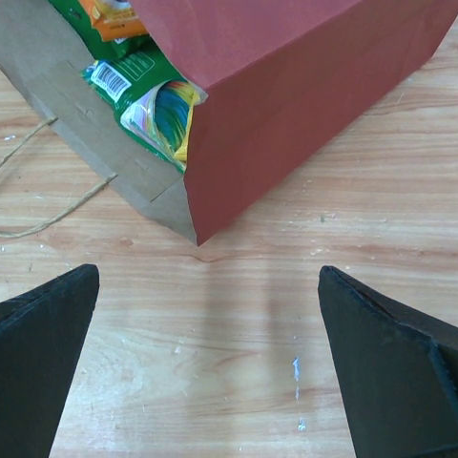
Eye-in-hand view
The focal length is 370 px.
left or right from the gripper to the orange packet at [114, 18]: Left.
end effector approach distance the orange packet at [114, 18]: 205 millimeters.
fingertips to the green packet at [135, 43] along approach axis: 212 millimeters.
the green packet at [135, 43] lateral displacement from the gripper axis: 62 millimeters to the left.
